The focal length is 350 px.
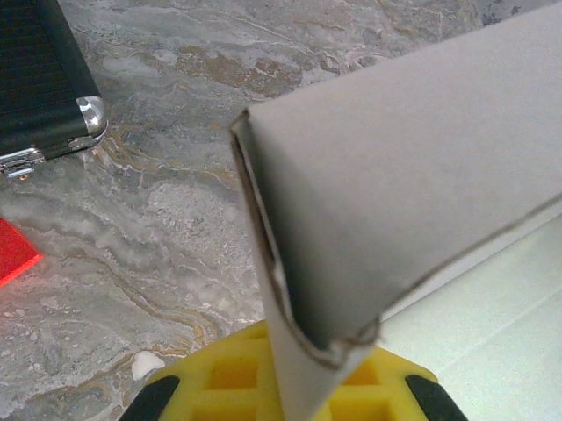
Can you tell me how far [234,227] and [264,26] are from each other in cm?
19.4

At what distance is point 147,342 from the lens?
0.806 ft

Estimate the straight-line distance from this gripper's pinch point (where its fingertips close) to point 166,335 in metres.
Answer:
0.19

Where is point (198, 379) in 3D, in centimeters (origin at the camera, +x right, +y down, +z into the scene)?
(-1.6, 3.1, 6.3)

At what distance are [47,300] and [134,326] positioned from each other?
0.06m

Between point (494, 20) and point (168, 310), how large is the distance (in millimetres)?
684

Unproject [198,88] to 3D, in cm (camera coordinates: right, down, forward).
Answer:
(-7.2, -10.2, 28.6)

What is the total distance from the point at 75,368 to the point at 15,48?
0.630 feet

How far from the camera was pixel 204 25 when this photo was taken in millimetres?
294

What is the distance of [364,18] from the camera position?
394 millimetres

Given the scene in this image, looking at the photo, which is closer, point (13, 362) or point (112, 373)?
point (13, 362)

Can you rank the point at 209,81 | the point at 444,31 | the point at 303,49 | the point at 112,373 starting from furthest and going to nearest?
the point at 444,31 > the point at 303,49 > the point at 209,81 > the point at 112,373

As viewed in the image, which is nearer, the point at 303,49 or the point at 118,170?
the point at 118,170

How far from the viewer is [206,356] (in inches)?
2.77

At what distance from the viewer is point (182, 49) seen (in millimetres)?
282

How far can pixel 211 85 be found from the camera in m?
0.29

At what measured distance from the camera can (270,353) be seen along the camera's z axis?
0.234 feet

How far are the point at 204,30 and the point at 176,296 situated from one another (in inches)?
8.76

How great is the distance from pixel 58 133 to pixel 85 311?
0.12m

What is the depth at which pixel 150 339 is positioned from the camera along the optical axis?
9.72 inches

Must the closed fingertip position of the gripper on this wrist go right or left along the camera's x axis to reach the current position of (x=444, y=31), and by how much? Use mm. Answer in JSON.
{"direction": "right", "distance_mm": 219}

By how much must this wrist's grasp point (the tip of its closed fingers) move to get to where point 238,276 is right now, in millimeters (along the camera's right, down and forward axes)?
(-40, 19, 192)

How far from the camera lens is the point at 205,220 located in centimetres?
27.7

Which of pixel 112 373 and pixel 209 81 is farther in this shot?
pixel 209 81

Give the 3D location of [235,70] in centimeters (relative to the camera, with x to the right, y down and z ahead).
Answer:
(-4.4, -12.5, 30.4)

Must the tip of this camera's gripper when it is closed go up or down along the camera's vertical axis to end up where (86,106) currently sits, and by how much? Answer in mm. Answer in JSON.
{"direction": "up", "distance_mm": 92}

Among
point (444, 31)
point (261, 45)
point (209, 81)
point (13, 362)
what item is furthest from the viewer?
point (444, 31)
